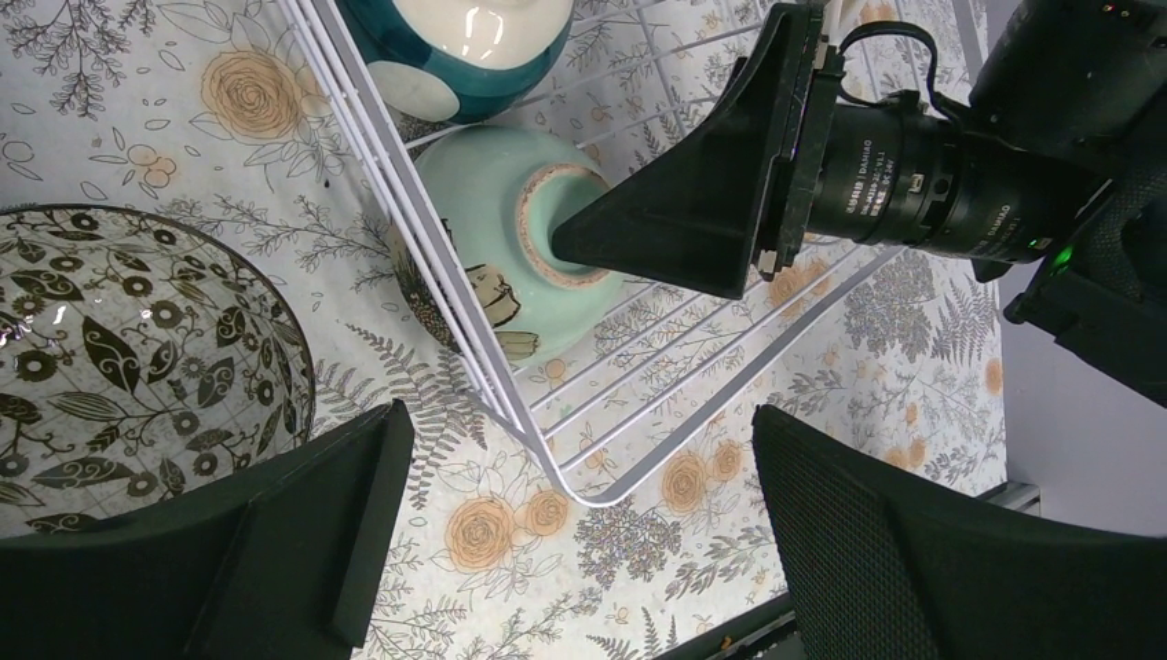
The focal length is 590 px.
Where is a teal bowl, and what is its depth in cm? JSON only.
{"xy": [508, 179], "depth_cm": 24.0}
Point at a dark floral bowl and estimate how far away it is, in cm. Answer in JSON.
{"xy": [156, 360], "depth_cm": 21.9}
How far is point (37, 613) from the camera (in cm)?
5.3
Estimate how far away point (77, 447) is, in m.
0.206
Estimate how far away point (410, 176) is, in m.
0.180
